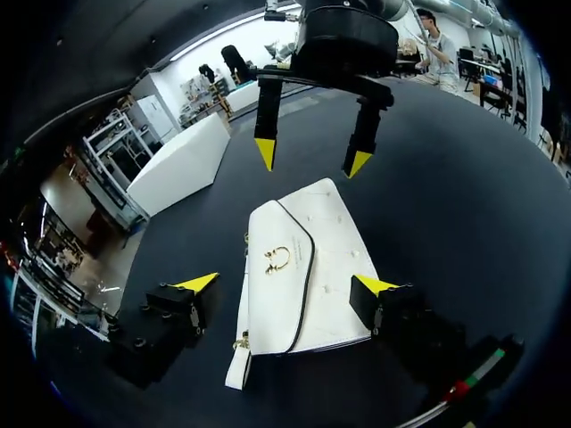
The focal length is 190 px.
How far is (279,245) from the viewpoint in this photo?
216mm

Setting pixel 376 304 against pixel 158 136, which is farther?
pixel 158 136

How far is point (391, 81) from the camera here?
72.2cm

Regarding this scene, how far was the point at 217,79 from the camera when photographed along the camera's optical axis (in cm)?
413.3

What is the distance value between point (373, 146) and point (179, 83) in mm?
6183

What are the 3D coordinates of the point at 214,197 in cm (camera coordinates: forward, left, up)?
(46.7, 18.3, 4.0)

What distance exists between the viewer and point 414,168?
0.944ft

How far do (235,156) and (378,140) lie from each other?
44.5cm

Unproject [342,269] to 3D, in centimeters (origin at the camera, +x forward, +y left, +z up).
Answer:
(16.7, -5.4, -5.4)

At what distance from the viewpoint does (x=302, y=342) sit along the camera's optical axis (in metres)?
0.134

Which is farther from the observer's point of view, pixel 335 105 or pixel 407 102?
pixel 335 105

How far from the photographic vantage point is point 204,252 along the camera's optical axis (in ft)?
1.111

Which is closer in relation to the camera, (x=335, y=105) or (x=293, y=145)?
(x=293, y=145)

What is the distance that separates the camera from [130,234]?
2.793 m

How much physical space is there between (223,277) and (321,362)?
0.198 m

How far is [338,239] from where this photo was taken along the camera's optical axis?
19.1 centimetres

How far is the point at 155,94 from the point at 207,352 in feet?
19.630

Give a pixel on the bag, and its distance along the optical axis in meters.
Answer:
(298, 267), 0.186 meters
